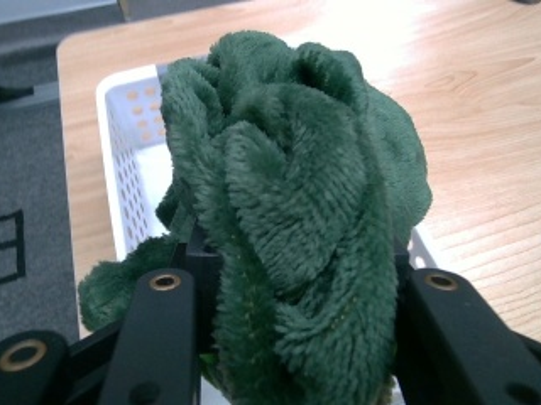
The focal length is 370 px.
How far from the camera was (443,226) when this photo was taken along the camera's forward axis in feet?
1.001

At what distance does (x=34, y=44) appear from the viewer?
121.4 centimetres

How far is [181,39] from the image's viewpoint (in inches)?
15.62

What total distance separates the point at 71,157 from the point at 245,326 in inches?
12.11

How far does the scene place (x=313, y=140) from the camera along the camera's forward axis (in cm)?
7.5

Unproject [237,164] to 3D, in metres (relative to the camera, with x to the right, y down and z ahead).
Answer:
(-0.007, -0.008, 0.077)

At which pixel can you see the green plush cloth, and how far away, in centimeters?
(296, 210), 7.2 centimeters

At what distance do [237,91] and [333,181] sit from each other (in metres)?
0.042

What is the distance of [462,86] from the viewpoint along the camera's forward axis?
382 mm

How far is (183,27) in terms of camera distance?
406 millimetres

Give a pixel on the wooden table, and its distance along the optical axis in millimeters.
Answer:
[509,127], 360 millimeters

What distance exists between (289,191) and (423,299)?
3.2 cm

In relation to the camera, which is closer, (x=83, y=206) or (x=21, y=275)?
(x=83, y=206)

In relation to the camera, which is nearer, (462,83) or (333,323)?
(333,323)

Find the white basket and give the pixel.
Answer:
(124, 169)

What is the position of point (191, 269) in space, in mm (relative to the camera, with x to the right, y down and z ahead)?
(-17, 14, 78)

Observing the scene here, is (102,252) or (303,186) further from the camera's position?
(102,252)

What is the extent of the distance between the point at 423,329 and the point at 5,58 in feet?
5.051

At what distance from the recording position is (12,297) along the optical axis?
2.712 feet

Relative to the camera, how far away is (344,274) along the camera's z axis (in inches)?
2.80
